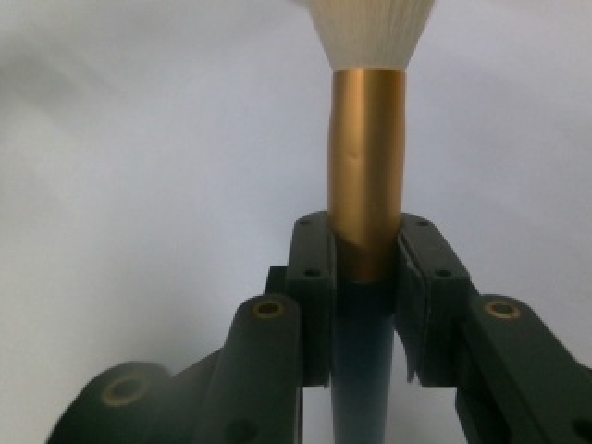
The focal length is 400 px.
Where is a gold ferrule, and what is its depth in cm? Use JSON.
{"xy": [367, 111], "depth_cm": 6.9}
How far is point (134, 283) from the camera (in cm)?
20.6
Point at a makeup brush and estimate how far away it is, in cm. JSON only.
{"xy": [370, 30], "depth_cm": 6.6}
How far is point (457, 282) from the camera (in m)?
0.07
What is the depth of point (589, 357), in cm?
14.7
